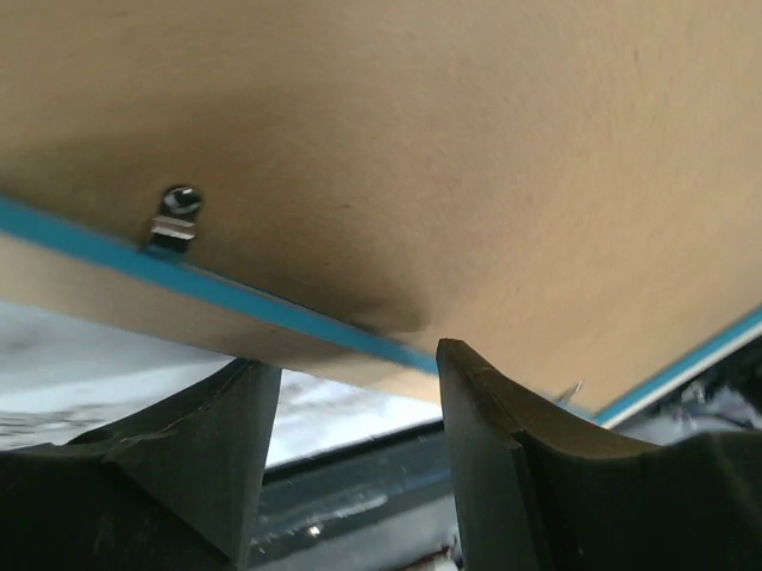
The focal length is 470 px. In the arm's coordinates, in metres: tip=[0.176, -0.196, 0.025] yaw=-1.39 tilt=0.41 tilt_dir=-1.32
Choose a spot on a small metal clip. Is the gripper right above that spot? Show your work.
Small metal clip: pixel (173, 225)
Where the gripper would land: (364, 349)
Error right in the image ≈ -0.038 m
Error up in the image ≈ 0.062 m
Image right, in the arm's axes = (cos(yaw), sin(yaw)) = (cos(-1.39), sin(-1.39)) = (0.180, -0.984)
Image up, in the arm's axes = (-sin(yaw), cos(yaw)) = (0.984, 0.180)
Move = error right · image right + error up · image up = -0.038 · (0.180, -0.984) + 0.062 · (0.984, 0.180) = (0.054, 0.049) m
Goal = tip + move = (0.176, -0.196) + (0.054, 0.049) = (0.230, -0.147) m
Distance to move = √(0.054² + 0.049²) = 0.073 m
Lined up (within 0.02 m)? 0.073 ≥ 0.02, so no
